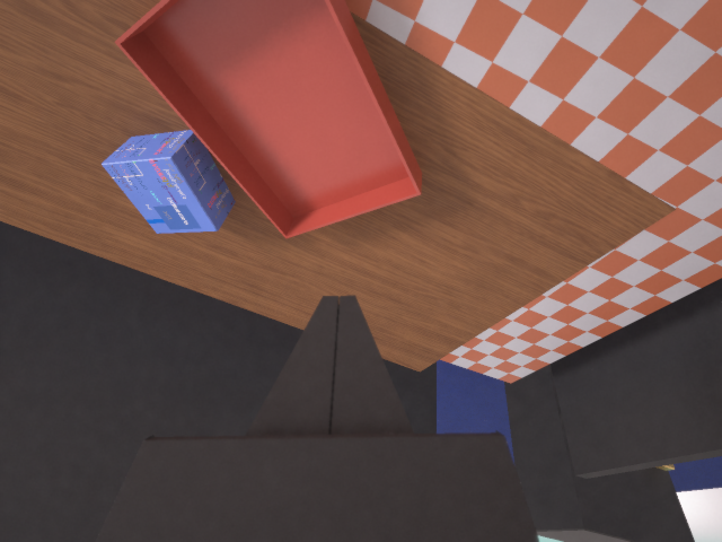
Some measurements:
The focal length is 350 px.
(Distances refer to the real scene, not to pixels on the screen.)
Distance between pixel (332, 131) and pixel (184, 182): 12 centimeters
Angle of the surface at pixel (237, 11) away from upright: 90 degrees
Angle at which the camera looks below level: 41 degrees
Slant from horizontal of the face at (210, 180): 90 degrees
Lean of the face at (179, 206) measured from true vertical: 90 degrees
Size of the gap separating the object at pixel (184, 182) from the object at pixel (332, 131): 2 centimeters
